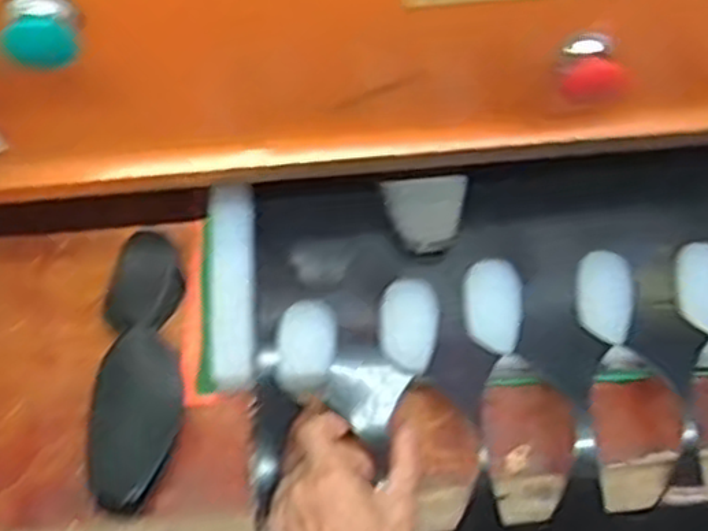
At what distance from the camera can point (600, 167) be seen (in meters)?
0.691

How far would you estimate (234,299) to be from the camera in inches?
26.88

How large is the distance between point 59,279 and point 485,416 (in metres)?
0.355

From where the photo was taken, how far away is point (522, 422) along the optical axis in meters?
0.682

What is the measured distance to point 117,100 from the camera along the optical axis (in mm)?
601

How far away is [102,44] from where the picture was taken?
533 mm

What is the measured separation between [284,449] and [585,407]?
222 mm

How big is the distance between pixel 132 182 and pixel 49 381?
169mm

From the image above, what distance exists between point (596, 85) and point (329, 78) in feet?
0.716

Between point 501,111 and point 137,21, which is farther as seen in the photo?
point 501,111

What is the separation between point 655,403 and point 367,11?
35.3 centimetres

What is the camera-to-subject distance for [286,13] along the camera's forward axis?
0.643 m

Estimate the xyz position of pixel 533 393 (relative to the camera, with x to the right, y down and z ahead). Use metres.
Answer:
(0.135, 0.096, 0.686)

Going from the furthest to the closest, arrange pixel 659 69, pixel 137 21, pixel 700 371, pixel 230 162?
pixel 659 69 → pixel 700 371 → pixel 230 162 → pixel 137 21

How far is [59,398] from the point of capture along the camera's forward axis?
0.690 meters

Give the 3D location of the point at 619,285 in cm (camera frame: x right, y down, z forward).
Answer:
(19.5, 1.5, 67.6)

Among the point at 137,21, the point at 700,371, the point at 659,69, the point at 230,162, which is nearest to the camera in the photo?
the point at 137,21

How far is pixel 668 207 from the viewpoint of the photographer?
2.324ft

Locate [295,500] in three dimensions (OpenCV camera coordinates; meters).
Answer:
(-0.039, 0.155, 0.600)

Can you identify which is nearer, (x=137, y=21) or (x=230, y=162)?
(x=137, y=21)

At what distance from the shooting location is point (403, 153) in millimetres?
639

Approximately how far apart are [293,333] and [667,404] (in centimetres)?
28.2

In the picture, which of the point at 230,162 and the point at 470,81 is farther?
the point at 470,81
